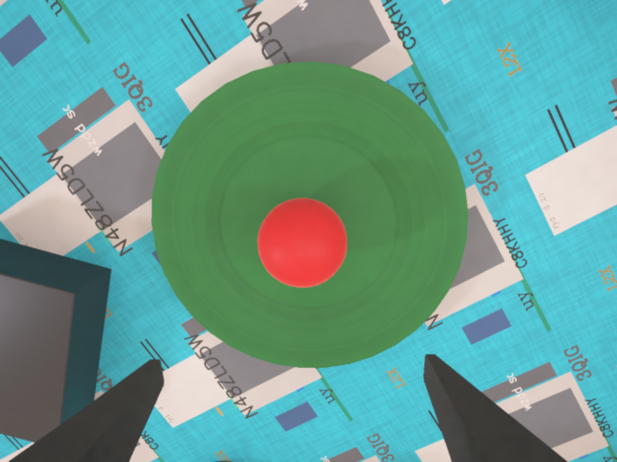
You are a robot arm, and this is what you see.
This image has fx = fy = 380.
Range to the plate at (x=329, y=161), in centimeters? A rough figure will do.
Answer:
30 cm
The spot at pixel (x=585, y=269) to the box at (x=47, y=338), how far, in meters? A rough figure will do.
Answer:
0.44 m
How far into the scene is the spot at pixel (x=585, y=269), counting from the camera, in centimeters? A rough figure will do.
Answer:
32 cm
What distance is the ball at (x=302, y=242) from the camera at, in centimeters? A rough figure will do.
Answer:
25 cm
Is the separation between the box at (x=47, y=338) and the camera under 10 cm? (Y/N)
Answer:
N
